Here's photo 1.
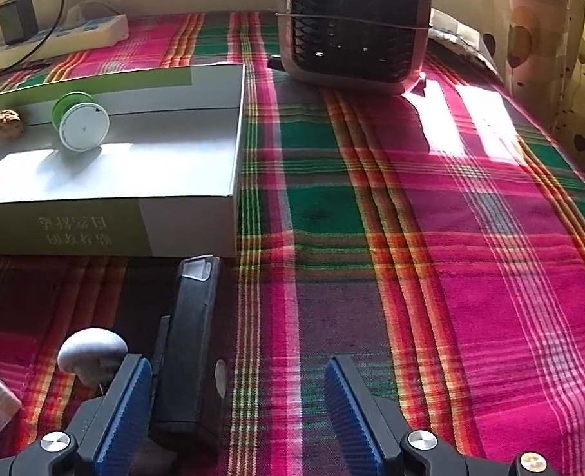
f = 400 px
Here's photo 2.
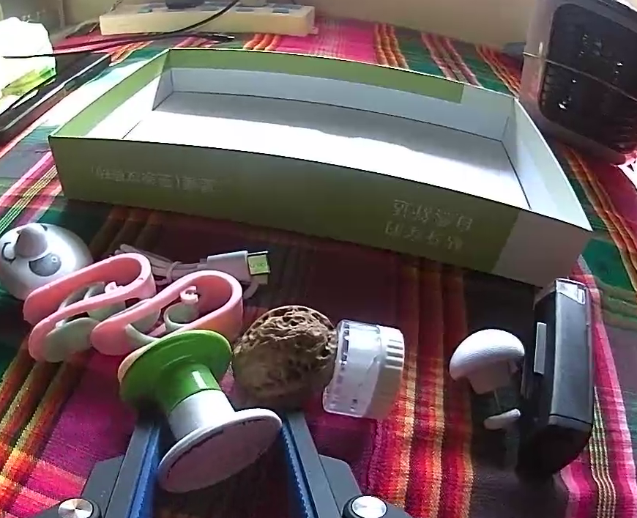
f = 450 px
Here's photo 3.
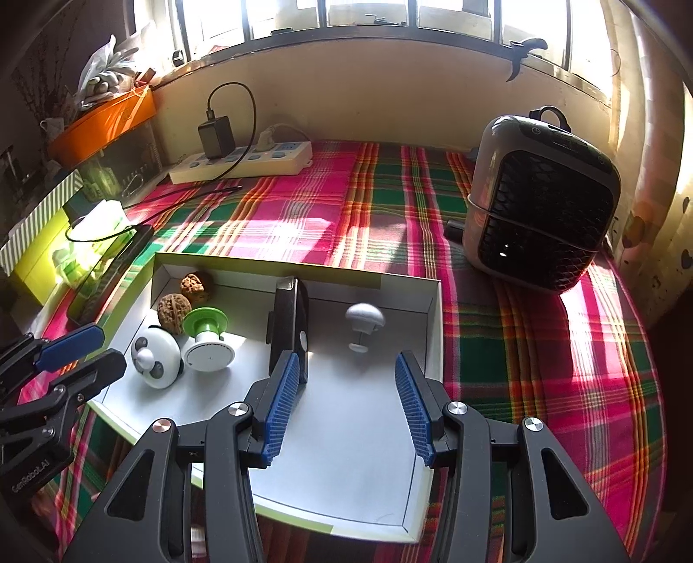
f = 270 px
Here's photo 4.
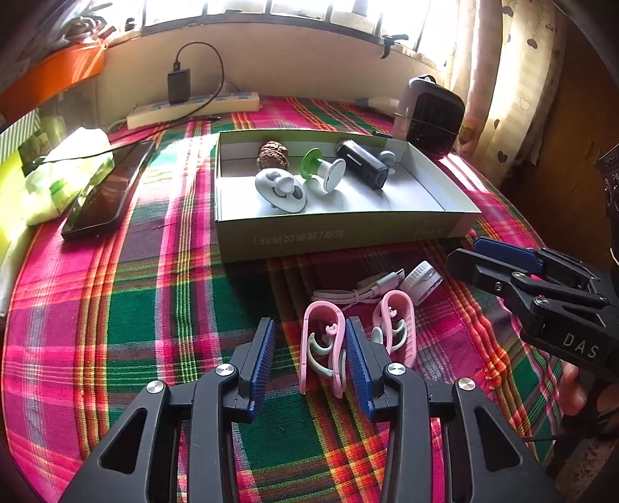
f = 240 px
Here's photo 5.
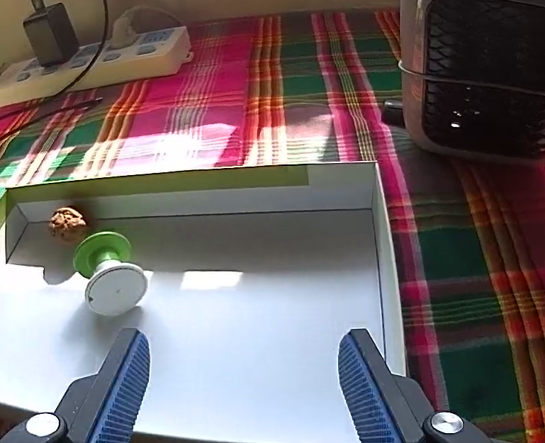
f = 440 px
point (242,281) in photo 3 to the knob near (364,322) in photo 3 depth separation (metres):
0.040
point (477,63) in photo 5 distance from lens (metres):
0.216
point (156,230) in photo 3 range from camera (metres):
0.287
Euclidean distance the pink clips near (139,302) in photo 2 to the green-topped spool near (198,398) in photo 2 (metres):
0.048
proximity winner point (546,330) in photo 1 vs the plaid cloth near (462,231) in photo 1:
point (546,330) in photo 1
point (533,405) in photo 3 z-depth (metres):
0.133
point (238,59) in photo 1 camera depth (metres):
0.360
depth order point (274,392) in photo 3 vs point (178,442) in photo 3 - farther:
point (274,392) in photo 3
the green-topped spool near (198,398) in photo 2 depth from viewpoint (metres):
0.102
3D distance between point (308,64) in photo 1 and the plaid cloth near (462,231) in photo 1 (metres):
0.178
